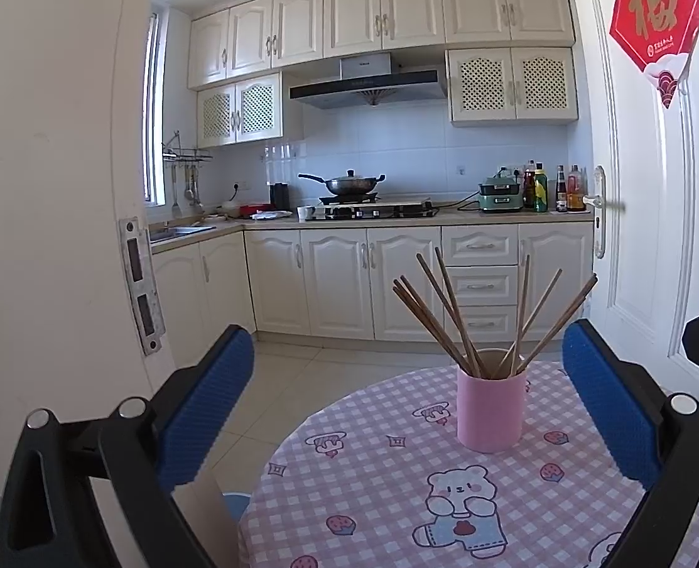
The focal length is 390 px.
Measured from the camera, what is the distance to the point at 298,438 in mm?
485

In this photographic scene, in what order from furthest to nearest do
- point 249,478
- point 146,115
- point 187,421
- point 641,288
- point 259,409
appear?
point 146,115 → point 259,409 → point 249,478 → point 641,288 → point 187,421

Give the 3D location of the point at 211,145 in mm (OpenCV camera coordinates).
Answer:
(-1034, -954, 2572)

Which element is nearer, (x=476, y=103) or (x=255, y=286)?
(x=476, y=103)

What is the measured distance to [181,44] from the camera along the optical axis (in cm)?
223.3

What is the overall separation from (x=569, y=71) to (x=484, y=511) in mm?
2239

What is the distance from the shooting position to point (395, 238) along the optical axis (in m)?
2.04

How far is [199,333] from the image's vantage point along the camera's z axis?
196.2cm

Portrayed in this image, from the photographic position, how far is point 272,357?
7.500 feet

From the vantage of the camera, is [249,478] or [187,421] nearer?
[187,421]

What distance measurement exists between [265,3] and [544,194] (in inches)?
84.69

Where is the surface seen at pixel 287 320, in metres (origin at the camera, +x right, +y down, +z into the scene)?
(-0.392, 0.232, 2.424)

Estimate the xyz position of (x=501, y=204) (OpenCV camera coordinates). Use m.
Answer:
(0.808, -0.413, 1.925)

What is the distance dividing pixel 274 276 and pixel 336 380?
76.3cm

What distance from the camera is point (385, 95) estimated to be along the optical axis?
212.3cm

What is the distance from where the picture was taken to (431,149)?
234.4 cm

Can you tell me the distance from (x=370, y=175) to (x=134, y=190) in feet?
7.51

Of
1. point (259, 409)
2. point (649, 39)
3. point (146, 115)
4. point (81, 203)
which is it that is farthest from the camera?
point (146, 115)

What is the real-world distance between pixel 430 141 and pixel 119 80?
2.29 m

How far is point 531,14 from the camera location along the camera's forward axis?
5.142 feet

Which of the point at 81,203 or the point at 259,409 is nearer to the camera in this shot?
the point at 81,203

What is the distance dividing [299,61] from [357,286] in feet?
4.60

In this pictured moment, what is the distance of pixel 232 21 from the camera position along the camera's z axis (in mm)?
2145
